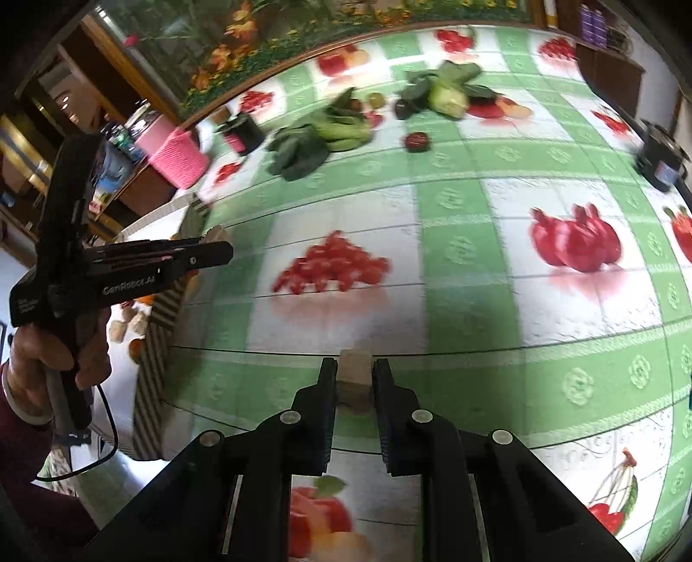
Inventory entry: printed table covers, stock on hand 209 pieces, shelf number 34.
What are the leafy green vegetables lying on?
a green and white tablecloth
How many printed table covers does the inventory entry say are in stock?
209 pieces
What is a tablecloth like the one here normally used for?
It is used to cover and protect a table.
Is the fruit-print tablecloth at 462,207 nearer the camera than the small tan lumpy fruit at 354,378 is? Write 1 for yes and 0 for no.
0
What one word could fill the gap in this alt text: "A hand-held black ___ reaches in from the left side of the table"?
Gripper
